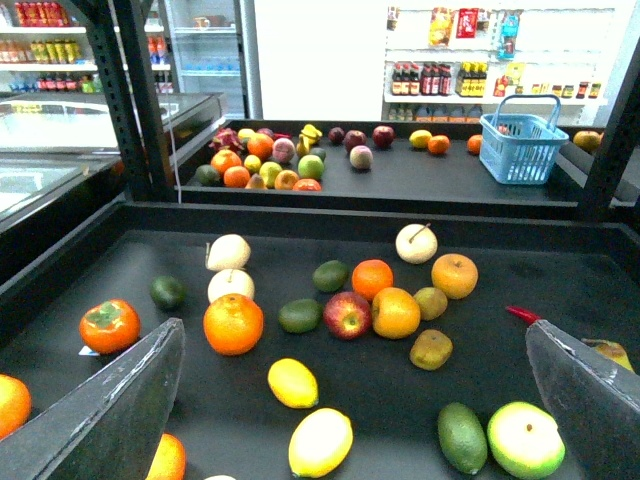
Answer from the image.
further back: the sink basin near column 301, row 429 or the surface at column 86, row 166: can't see any sink basin
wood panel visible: no
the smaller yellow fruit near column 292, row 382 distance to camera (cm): 56.7
